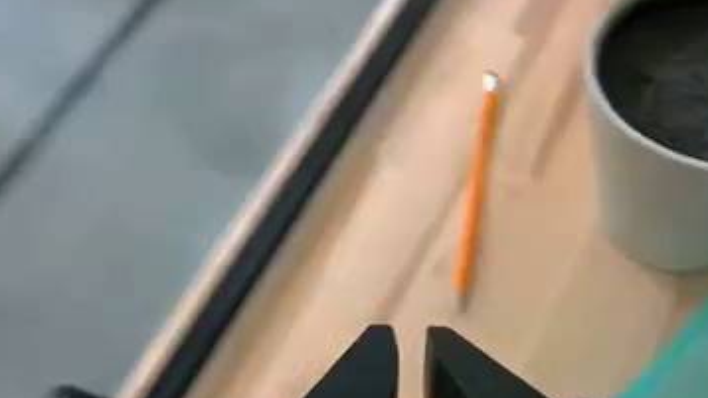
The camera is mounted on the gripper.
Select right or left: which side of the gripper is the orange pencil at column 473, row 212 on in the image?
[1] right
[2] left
[1] right
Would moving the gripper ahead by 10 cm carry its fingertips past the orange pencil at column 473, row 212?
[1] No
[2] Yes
[1] No
